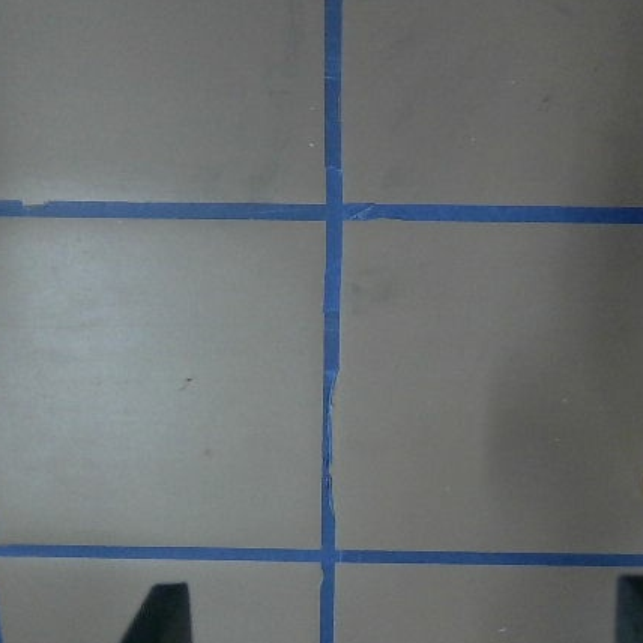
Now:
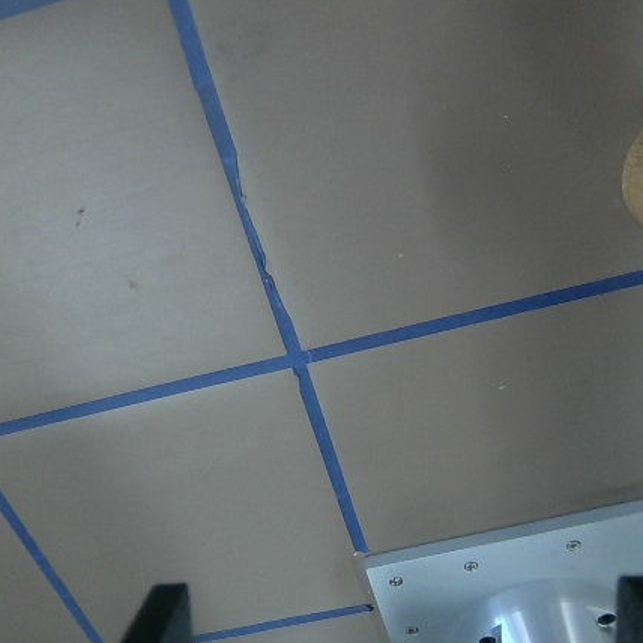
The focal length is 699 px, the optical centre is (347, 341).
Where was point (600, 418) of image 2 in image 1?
out of view
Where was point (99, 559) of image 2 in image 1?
out of view
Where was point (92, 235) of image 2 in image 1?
[190, 401]
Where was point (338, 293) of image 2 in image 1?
[384, 507]
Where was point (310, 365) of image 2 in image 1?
[337, 564]
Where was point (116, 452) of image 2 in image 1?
[126, 601]
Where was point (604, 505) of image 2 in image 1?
out of view
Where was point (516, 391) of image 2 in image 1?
[514, 636]
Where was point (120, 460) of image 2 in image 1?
[127, 609]
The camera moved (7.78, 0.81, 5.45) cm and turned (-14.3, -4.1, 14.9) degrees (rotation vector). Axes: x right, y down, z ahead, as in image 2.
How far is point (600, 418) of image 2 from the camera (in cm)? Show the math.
Same point in image 1: out of view, so can't triangulate
Depth ≈ 48.9 cm
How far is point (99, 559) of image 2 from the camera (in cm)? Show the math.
Same point in image 1: out of view, so can't triangulate
Depth ≈ 54.7 cm
